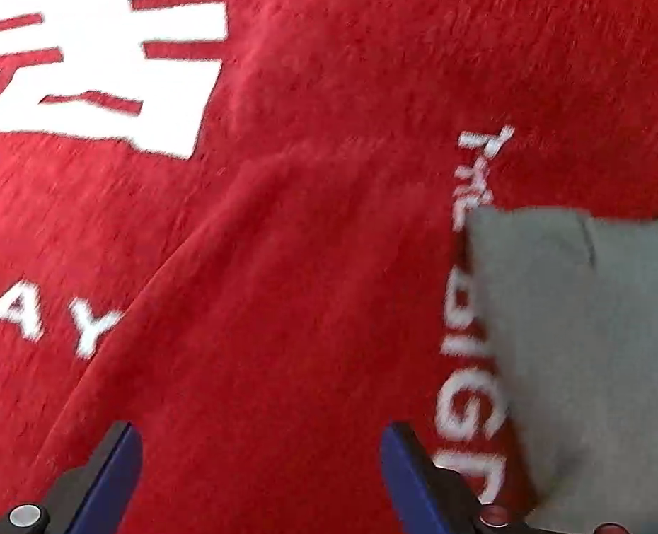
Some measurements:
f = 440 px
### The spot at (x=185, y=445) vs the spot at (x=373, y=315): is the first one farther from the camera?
no

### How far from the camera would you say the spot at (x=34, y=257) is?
approximately 7.6 inches

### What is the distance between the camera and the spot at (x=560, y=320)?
approximately 7.3 inches

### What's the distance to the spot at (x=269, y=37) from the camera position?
approximately 8.5 inches

